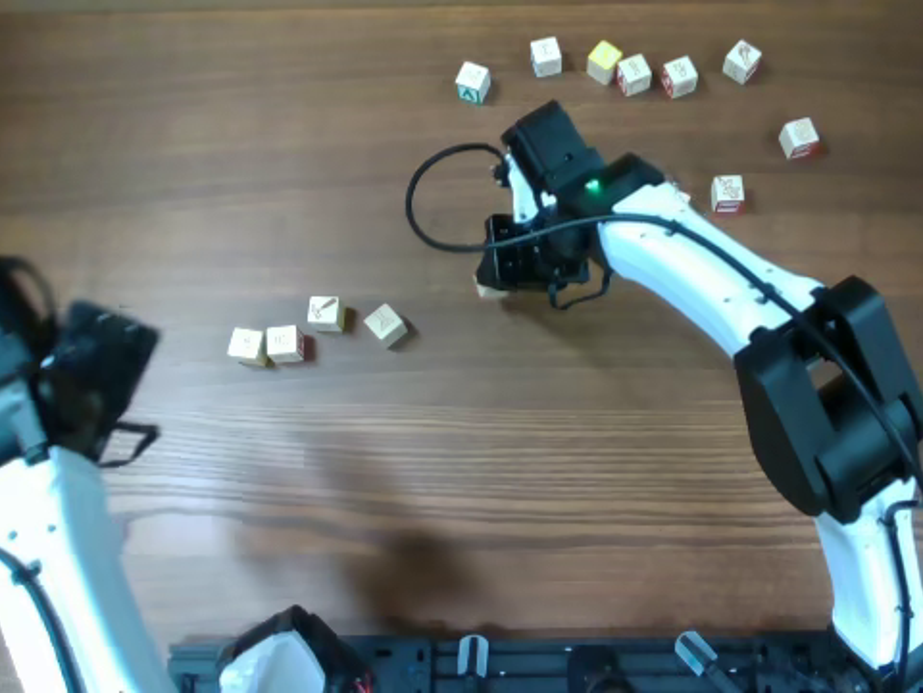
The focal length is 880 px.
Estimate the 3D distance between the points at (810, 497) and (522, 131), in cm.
37.4
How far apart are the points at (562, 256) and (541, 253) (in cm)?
2.2
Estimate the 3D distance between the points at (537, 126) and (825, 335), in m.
0.297
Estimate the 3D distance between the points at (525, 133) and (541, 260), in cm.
12.2
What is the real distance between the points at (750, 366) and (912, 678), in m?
0.349
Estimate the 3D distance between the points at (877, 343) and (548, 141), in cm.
31.9
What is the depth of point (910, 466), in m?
0.549
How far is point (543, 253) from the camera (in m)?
0.779
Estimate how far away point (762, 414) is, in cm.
52.5
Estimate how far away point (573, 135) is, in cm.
71.2
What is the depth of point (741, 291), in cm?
54.4
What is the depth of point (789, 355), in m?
0.498
